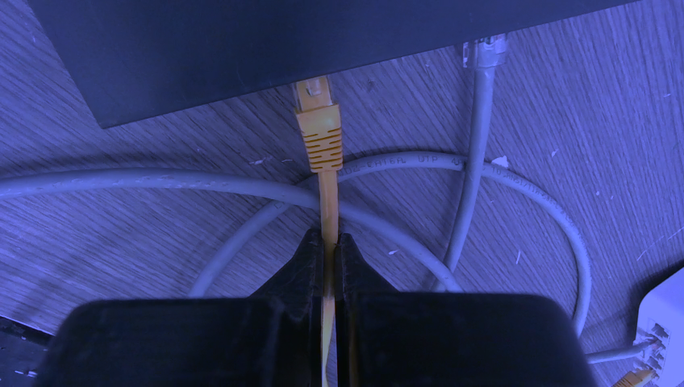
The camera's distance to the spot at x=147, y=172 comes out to 11.9 centimeters.
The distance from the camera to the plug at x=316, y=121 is 10.2 centimeters.
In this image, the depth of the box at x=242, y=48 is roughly 8.9 centimeters.
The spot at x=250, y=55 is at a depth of 9.0 centimeters.
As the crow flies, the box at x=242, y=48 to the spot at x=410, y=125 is 7.0 centimeters.
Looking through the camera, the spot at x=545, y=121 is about 14.8 centimeters away.
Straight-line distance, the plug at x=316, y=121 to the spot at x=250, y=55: 2.5 centimeters.
